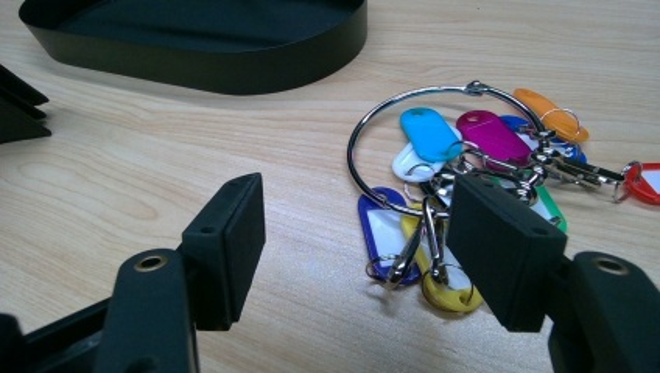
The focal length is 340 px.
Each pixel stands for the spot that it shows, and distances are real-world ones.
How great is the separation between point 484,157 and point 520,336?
7.3 centimetres

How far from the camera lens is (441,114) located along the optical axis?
19.0 cm

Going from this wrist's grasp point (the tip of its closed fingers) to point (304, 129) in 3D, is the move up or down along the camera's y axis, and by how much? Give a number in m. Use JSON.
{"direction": "up", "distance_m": 0.039}

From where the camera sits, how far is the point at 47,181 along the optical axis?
0.18 metres

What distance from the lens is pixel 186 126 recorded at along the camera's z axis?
203 millimetres

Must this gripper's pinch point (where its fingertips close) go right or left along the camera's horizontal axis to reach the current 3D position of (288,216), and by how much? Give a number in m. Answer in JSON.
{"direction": "left", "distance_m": 0.027}

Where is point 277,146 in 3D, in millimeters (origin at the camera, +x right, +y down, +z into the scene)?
(-28, -21, 185)

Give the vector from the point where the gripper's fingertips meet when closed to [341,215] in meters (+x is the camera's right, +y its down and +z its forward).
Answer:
(-0.003, 0.006, 0.040)

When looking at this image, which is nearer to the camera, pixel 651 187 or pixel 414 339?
pixel 414 339

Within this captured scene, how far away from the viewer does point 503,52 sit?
0.746ft

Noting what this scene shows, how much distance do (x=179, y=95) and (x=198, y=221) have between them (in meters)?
0.18

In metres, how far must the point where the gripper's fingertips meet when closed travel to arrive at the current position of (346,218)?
0.04

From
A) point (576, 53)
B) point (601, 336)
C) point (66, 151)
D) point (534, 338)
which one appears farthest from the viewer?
point (576, 53)

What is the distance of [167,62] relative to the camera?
0.718 feet

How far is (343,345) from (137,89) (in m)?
0.22

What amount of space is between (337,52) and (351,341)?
0.565ft

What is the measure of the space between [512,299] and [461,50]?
0.682ft

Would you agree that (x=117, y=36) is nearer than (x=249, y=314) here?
No

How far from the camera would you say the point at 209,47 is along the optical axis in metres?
0.27

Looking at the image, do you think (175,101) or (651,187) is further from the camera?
(175,101)

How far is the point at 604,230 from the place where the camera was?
0.14m

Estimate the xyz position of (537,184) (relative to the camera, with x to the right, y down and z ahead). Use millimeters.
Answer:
(81, -1, 130)

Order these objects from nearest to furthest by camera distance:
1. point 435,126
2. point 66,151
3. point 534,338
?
point 534,338
point 435,126
point 66,151

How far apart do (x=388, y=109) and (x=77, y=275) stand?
173 millimetres

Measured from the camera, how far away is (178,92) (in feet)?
0.75

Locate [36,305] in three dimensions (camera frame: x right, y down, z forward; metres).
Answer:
(-0.119, 0.048, 0.136)

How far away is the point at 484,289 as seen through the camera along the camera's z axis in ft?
0.26
